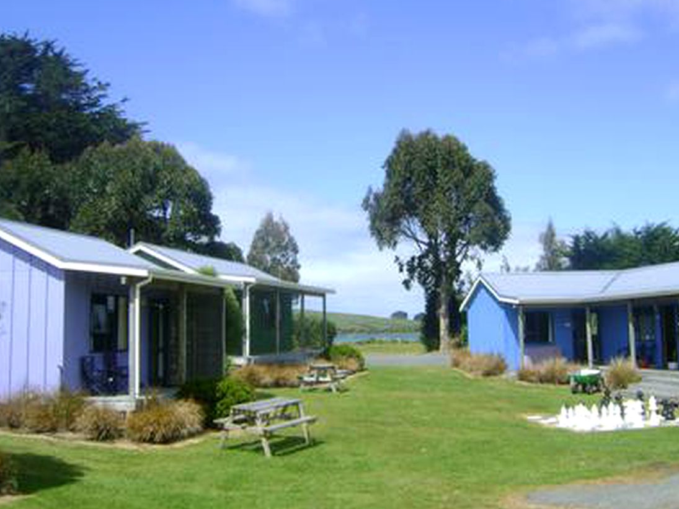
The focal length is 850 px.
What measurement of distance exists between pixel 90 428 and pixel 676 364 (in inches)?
777

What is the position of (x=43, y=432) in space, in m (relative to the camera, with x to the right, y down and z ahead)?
(-5.21, 3.13, 15.16)

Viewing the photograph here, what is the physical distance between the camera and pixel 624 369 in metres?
24.9

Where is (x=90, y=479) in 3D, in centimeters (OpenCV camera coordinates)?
(-334, 302, 1159)

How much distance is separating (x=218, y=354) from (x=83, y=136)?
110ft

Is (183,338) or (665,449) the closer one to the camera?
(665,449)

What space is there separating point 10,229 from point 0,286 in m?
1.12

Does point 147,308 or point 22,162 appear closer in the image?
point 147,308

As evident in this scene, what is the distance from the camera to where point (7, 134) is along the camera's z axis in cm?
4961

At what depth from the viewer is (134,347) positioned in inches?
635

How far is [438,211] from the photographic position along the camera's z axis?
4998 centimetres

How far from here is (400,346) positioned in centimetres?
5951

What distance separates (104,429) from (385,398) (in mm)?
9331

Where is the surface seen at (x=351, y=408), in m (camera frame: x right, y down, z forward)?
(0.28, 3.61, 20.13)

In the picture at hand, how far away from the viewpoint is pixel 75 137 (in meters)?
51.0

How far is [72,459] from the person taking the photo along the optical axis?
13.0 metres

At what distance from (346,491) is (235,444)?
14.8 feet

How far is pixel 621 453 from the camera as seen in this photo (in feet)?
44.6

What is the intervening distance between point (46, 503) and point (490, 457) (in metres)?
6.81

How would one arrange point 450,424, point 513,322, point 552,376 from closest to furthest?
point 450,424 < point 552,376 < point 513,322

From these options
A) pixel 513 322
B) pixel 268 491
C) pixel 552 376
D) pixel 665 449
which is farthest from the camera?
pixel 513 322

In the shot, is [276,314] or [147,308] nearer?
[147,308]

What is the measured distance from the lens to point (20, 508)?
9.66 metres
